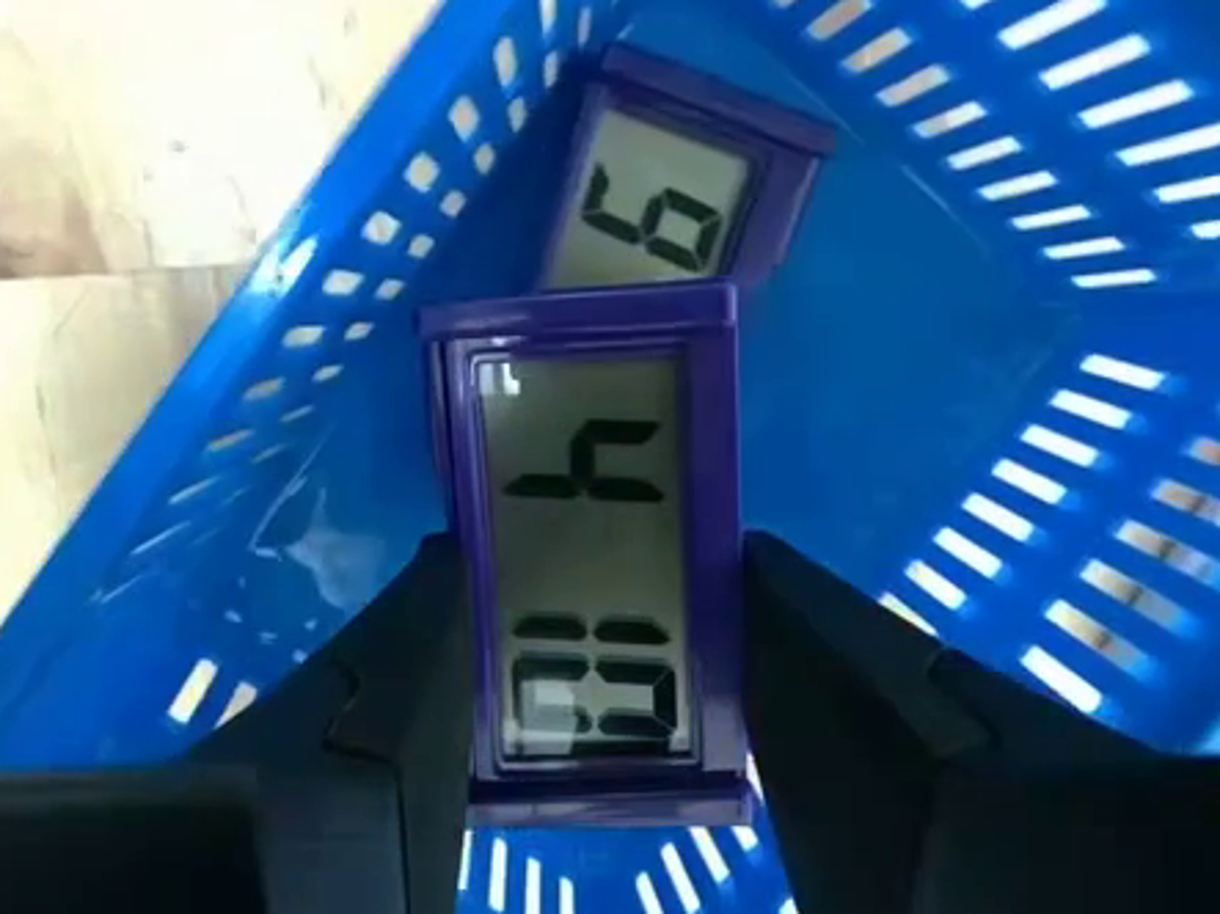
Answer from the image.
the depth move for the blue tray @ (1083,328) to reach the purple-framed clock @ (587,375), relative to the camera, is closer
Since the purple-framed clock won't move, the blue tray @ (1083,328) must go to the left in the image to meet it.
